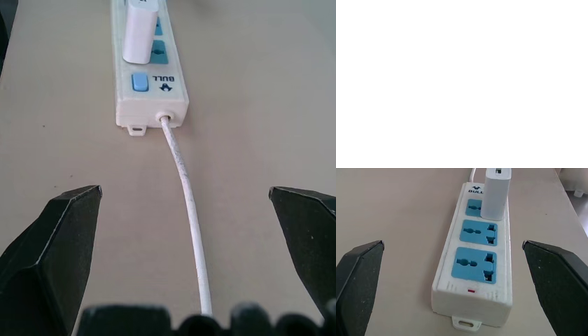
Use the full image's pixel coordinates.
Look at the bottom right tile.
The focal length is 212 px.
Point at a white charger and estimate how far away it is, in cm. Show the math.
Position in the image: (497, 191)
Edges: (484, 189), (508, 192)
Apparent size = sqrt((508 - 484)^2 + (192 - 189)^2) = 24 px
True size ≈ 2.2 cm
Distance = focal length * true size / apparent size = 212 * 2.2 / 24 = 19.4 cm
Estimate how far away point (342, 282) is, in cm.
6.4
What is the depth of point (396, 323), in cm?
16.4
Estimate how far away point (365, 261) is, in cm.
7.8
